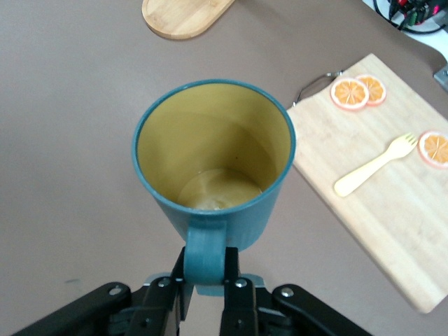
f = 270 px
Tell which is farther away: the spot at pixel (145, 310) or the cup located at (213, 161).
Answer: cup located at (213, 161)
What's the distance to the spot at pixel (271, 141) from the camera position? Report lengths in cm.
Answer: 16.1
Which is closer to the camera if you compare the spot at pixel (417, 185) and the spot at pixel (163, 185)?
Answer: spot at pixel (163, 185)
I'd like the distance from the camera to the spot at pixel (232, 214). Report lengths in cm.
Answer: 12.1
